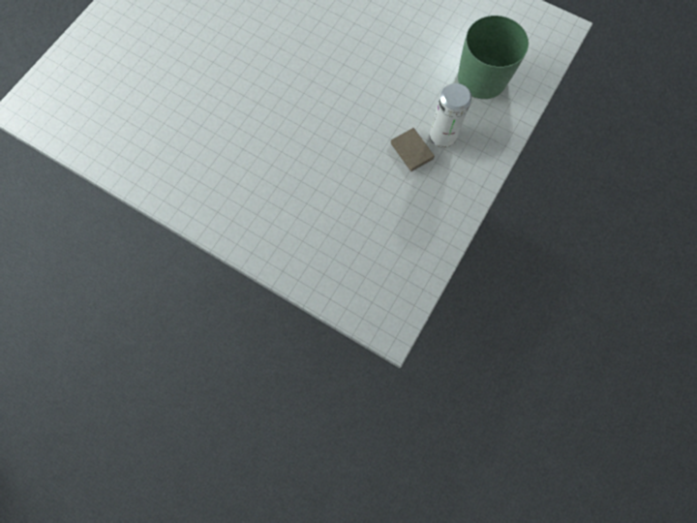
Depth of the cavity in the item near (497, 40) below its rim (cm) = 10
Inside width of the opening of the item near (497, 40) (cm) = 11
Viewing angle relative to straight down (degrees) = 17
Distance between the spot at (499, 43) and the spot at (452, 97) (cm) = 24
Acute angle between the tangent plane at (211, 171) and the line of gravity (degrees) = 90
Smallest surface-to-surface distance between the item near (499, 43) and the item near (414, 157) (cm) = 14
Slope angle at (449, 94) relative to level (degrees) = 1
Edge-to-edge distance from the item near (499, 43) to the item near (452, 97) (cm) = 8
